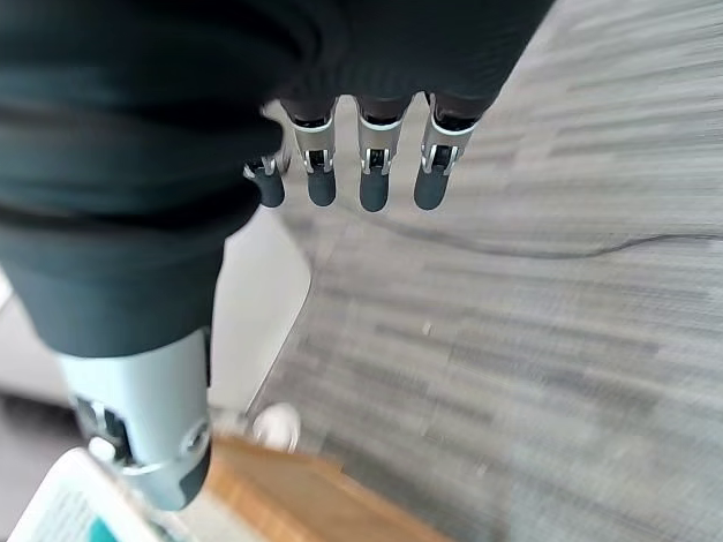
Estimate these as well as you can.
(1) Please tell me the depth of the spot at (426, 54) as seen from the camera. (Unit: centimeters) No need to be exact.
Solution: 7 cm
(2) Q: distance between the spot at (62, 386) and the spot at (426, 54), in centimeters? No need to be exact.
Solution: 66 cm
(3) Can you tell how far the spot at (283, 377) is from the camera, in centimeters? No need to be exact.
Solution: 81 cm
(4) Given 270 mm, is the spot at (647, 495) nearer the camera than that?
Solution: no
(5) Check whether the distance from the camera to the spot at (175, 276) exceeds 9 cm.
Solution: no
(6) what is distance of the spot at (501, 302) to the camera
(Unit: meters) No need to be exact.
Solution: 0.66 m
